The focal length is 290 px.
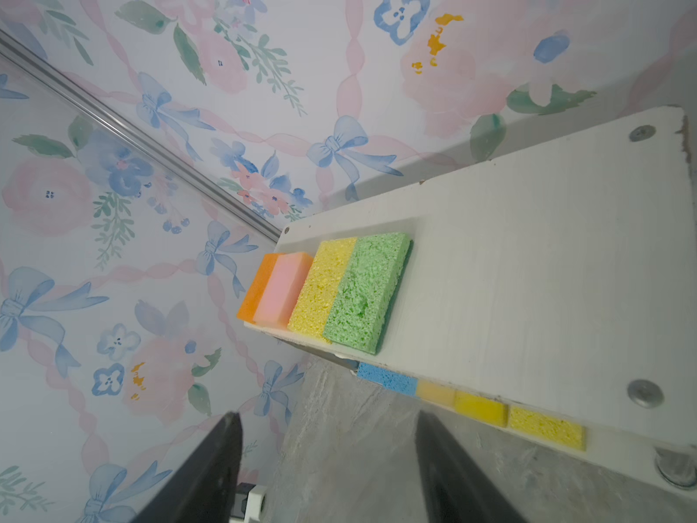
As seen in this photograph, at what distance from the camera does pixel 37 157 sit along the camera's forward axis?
545mm

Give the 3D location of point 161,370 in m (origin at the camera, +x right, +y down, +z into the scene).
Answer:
(-0.435, 0.237, 0.651)

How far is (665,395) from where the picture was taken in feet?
0.49

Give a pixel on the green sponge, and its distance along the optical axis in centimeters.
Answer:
(362,294), 29.8 centimeters

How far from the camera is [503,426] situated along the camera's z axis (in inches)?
16.44

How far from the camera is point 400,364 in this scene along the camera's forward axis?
0.25m

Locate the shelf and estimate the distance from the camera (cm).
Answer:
(543,271), 21.0 cm

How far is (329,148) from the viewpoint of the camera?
551 millimetres

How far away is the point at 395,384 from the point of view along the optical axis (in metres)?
0.55

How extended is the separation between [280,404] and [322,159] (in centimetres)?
67.5

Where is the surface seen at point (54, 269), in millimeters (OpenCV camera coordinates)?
(-583, 14, 539)

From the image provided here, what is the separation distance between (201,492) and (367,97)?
475 mm

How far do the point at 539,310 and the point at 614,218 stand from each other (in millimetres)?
70

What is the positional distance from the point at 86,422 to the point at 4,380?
15.3 centimetres

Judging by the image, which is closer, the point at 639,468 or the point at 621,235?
the point at 621,235

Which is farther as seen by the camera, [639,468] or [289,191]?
[289,191]

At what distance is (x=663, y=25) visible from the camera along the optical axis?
0.982 ft

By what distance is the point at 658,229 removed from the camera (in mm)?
180

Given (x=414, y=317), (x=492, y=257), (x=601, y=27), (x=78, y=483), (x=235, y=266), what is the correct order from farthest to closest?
(x=235, y=266) > (x=78, y=483) > (x=601, y=27) > (x=414, y=317) > (x=492, y=257)
